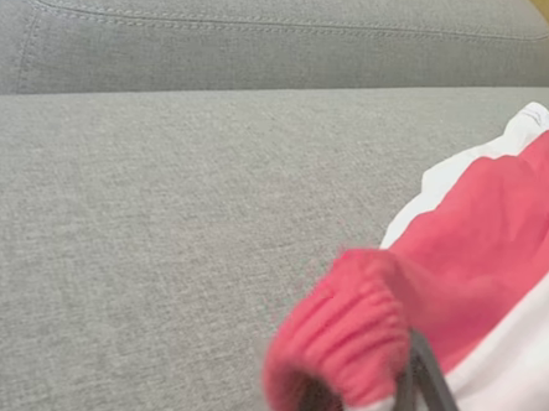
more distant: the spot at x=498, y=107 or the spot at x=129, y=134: The spot at x=498, y=107
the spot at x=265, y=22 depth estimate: 513 mm
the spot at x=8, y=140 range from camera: 264 mm
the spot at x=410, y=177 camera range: 274 mm
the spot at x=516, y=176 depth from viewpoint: 246 mm
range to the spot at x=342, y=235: 230 mm
